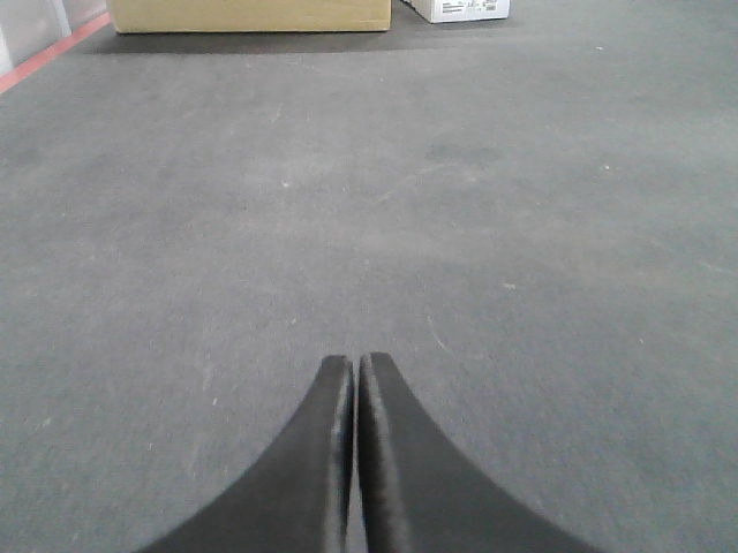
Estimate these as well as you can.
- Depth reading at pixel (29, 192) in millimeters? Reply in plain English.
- It's about 490 mm away.
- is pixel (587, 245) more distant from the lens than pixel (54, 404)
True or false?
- True
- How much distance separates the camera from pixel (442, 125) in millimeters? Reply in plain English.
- Close to 605 mm.
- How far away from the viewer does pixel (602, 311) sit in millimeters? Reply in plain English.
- 347 mm or so.
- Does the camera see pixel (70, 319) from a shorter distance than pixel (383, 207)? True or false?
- True
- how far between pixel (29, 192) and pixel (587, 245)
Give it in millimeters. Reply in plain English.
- Somewhere around 452 mm.
